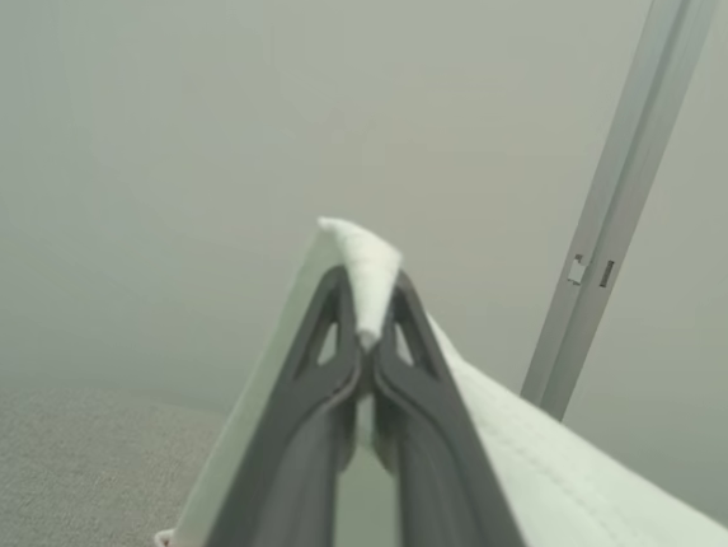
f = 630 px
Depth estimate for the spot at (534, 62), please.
27.1 inches
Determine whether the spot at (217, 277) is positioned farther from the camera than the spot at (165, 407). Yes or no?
yes
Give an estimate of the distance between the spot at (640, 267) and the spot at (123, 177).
24.5 inches
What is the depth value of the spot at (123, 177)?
27.4 inches
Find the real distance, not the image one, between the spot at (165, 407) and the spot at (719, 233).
26.1 inches
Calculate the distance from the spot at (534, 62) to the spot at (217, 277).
17.2 inches
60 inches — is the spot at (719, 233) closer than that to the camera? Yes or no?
yes
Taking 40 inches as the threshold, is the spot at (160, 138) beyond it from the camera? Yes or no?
no
